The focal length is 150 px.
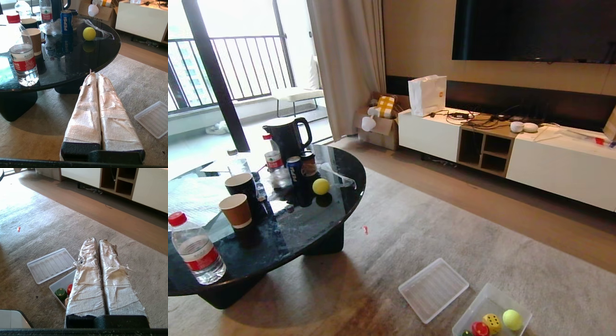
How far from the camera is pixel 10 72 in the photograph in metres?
0.542

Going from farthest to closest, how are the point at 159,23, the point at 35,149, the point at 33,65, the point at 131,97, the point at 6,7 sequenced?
the point at 6,7 → the point at 159,23 → the point at 131,97 → the point at 35,149 → the point at 33,65

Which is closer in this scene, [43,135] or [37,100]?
[43,135]

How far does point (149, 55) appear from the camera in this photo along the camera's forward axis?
64.73 inches

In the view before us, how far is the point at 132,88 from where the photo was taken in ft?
3.885

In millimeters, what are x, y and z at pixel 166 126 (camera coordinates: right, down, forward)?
(492, 258, 906)

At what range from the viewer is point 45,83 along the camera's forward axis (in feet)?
1.633

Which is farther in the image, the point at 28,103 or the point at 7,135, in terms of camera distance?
the point at 28,103

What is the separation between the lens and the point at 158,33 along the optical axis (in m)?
1.622

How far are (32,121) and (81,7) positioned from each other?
1915mm

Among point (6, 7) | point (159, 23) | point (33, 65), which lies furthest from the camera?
point (6, 7)

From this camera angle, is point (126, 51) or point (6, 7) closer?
point (126, 51)

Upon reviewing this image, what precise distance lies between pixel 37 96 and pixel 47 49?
439mm

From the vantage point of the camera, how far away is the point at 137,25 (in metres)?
1.729

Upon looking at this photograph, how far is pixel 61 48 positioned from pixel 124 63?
91.1 cm

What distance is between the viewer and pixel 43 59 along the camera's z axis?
0.622 metres

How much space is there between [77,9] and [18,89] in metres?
2.155

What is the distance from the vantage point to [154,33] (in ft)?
5.394

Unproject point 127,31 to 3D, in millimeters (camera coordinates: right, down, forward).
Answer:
(527, -639, 1847)

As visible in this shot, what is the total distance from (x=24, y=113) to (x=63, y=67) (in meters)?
0.547

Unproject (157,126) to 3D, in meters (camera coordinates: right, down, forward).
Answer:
(0.438, 0.254, 0.907)

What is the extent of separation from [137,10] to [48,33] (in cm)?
122.7

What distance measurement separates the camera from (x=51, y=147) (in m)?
0.782
